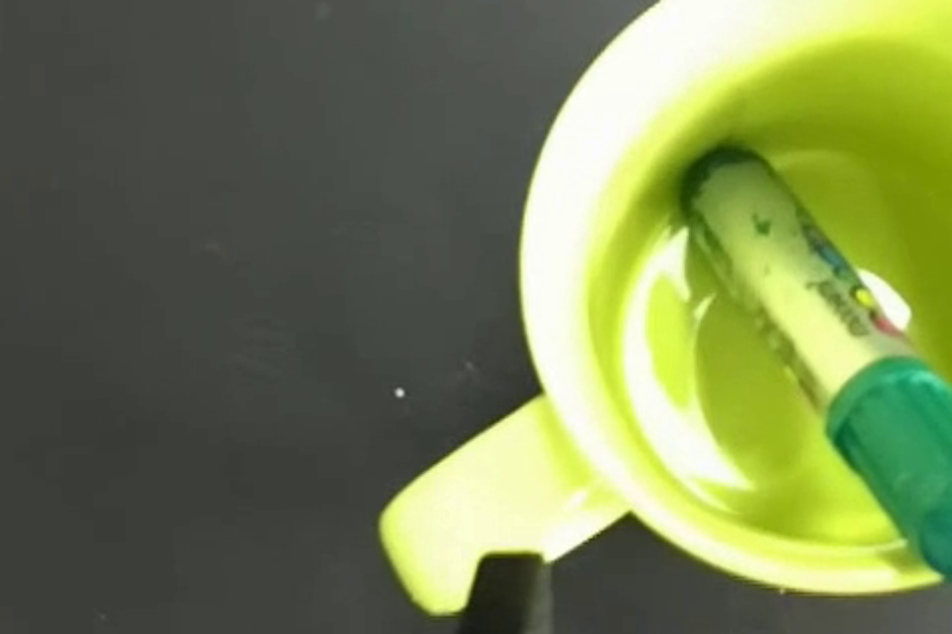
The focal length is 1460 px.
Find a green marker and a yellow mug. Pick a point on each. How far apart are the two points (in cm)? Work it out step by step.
Green marker: pixel (903, 433), depth ≈ 18.5 cm
Yellow mug: pixel (869, 58), depth ≈ 21.7 cm
Gap in the image plane ≈ 5.6 cm
Depth gap = 21.7 − 18.5 = 3.2 cm
Straight-line distance = √(gap in the image plane² + depth gap²) = √(5.6² + 3.2²) = 6.4 cm
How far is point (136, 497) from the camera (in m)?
0.287
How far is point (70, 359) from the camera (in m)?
0.289
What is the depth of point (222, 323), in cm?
28.9
